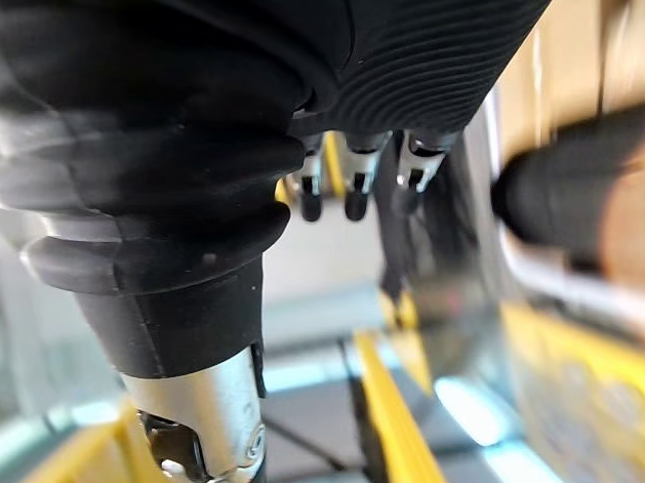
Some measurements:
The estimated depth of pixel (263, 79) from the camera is 53 millimeters.
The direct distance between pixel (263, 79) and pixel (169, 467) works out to 95 millimeters.
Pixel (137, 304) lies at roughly 61 millimeters from the camera.
